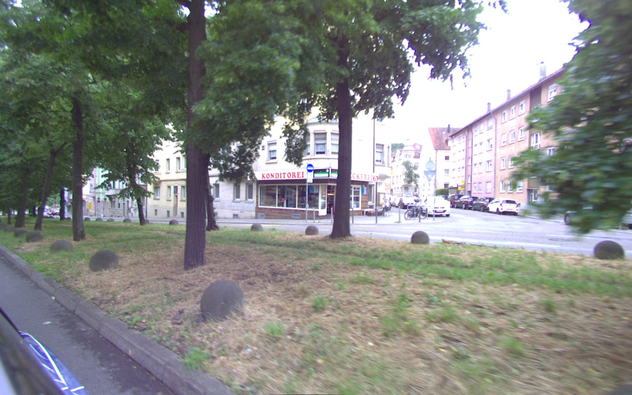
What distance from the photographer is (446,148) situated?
68.1 metres

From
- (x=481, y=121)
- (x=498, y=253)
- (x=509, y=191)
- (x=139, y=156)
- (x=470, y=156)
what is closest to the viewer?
(x=498, y=253)

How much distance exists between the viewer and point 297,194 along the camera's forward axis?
24749mm

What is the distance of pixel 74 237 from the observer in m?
12.0

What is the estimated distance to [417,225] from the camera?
17695 mm

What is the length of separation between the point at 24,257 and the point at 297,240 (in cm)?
689

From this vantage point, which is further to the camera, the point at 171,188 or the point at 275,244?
the point at 171,188

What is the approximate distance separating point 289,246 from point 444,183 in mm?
66131

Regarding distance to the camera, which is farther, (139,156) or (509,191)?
(509,191)

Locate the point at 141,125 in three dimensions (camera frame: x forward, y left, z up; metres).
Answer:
(11.91, 6.16, 2.51)

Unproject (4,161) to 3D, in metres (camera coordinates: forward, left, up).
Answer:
(17.44, 16.27, 1.80)

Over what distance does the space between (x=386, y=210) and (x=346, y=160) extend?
55.4ft

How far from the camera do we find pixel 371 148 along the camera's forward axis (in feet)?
88.7

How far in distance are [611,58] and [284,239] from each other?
8358 mm

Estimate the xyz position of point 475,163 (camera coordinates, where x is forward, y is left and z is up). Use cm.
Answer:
(4852, -2423, 467)

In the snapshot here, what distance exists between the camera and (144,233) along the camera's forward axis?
1336 cm

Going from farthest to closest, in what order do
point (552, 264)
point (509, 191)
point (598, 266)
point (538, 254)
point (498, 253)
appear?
1. point (509, 191)
2. point (498, 253)
3. point (538, 254)
4. point (552, 264)
5. point (598, 266)

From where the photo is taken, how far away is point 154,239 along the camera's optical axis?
35.9ft

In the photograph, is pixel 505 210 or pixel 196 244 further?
pixel 505 210

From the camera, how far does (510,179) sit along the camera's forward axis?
38008mm

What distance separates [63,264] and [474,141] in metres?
51.5

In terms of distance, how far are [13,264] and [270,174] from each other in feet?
60.6

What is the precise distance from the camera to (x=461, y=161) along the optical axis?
5414cm
